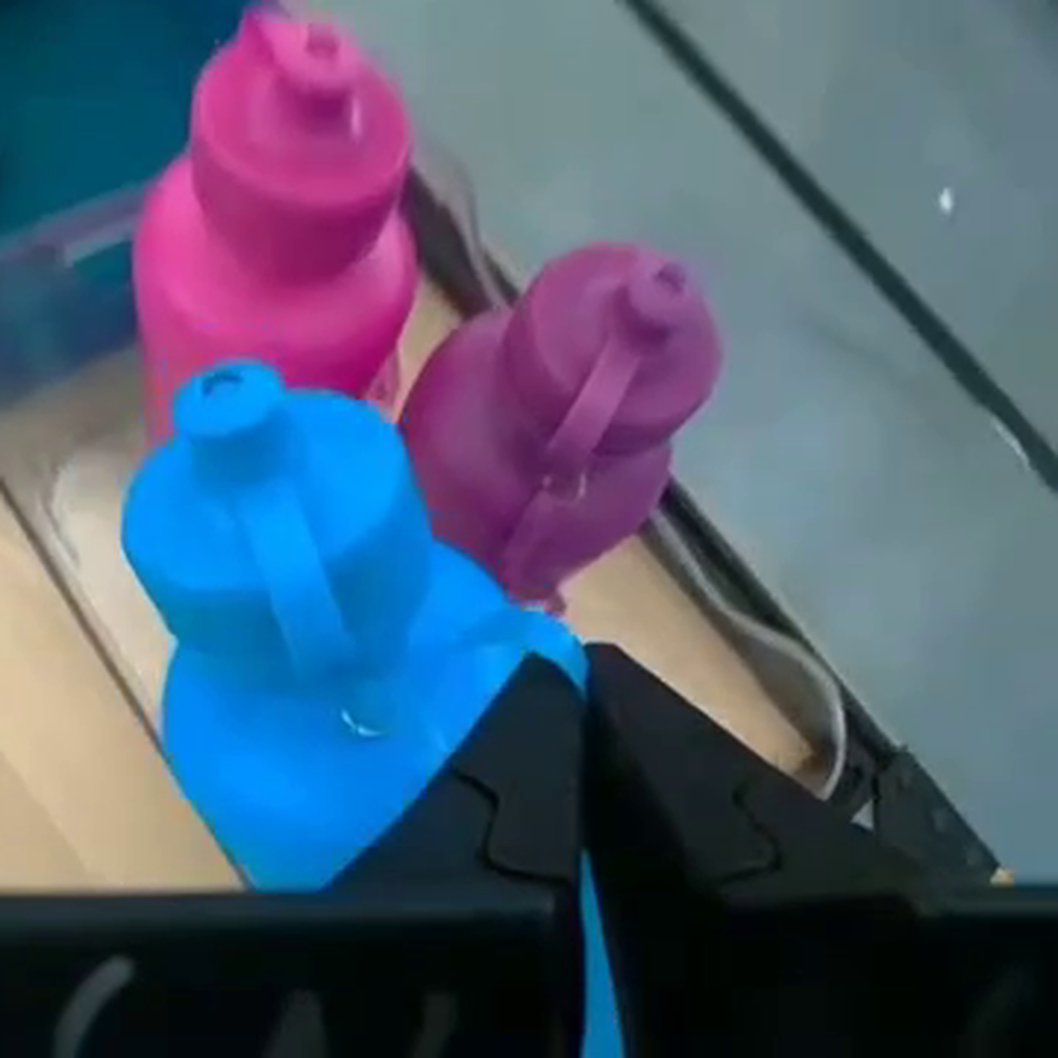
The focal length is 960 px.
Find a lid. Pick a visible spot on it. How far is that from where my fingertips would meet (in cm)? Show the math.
Where the fingertips would meet: at (584, 685), depth: about 10.9 cm
Lid: at (298, 113), depth: about 19.7 cm
Ahead = object depth - fingertip depth = 19.7 - 10.9 = 8.8 cm
Right of the fingertips: about -5.1 cm
Down from the fingertips: about -10.3 cm
Straight-line distance = sqrt(ahead^2 + right^2 + down^2) = sqrt(8.8^2 + (-5.1)^2 + (-10.3)^2) = 14.5 cm
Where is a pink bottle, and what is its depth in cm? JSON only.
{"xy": [271, 248], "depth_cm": 21.7}
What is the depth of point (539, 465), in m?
0.227
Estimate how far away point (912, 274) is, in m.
1.735
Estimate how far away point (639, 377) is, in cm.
20.7
